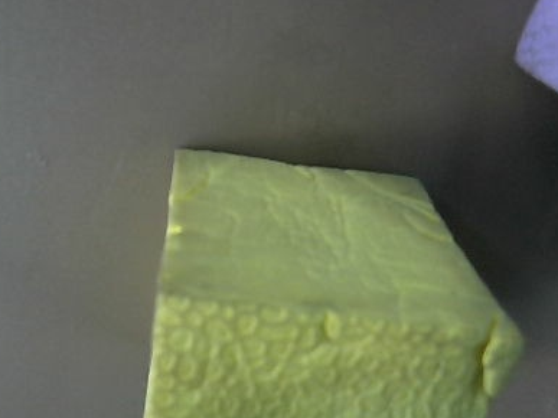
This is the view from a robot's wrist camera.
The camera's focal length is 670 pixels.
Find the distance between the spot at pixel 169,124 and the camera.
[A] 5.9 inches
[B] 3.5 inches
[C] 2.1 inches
[A] 5.9 inches
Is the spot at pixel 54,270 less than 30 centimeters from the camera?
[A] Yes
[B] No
[A] Yes
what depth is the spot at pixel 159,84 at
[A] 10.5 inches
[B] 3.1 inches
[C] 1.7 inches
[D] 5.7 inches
[D] 5.7 inches
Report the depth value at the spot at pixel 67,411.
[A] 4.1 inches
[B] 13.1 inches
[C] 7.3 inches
[C] 7.3 inches
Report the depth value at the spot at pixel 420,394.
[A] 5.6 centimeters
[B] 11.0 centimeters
[B] 11.0 centimeters
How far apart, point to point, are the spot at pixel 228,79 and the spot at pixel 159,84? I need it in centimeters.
1.5 centimeters
